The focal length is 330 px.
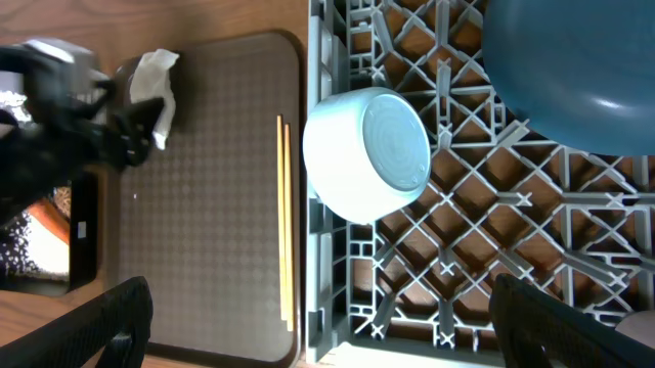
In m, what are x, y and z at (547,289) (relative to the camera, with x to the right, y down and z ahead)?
(0.202, 0.098, 0.298)

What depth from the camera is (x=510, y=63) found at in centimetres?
24.9

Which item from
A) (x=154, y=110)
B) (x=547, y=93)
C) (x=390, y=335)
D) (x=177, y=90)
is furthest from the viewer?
(x=177, y=90)

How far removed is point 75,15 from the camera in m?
0.529

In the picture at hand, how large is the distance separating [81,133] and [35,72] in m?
0.061

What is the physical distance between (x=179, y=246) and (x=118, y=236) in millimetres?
110

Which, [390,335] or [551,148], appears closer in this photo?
[551,148]

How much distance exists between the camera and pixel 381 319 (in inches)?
11.77

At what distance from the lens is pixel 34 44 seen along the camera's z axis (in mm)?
290

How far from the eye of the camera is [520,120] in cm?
26.0

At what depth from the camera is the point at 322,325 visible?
11.53 inches

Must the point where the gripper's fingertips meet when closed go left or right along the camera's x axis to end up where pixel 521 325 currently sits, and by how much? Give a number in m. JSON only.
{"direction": "right", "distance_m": 0.046}

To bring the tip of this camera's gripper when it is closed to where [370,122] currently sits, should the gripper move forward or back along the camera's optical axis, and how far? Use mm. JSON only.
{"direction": "forward", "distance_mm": 158}

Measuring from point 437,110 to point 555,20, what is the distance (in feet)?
0.393

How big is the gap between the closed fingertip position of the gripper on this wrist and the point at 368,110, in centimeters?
18.5

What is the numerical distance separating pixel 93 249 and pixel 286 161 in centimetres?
33.3

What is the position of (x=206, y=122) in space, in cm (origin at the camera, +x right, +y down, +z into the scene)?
(-15.5, -7.9, 43.5)

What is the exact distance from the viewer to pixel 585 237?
29.4cm

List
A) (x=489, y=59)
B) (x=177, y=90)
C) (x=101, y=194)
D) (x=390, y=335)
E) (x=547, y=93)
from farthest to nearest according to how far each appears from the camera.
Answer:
1. (x=101, y=194)
2. (x=177, y=90)
3. (x=390, y=335)
4. (x=489, y=59)
5. (x=547, y=93)

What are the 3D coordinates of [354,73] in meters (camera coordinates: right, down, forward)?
(0.033, -0.120, 0.365)

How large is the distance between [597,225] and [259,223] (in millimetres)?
340

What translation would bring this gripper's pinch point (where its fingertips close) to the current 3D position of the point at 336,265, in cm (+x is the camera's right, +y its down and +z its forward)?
(1.2, 4.7, 23.2)

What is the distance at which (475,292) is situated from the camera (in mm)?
323

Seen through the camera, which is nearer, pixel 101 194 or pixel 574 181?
pixel 574 181

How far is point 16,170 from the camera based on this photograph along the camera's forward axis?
28.4 centimetres

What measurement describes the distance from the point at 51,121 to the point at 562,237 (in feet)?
1.586
